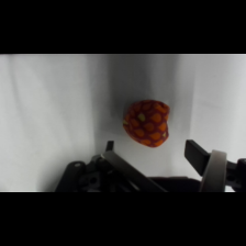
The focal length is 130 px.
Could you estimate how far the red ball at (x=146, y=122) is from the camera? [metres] 0.161 meters
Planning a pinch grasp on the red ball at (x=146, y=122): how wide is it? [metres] 0.056 meters
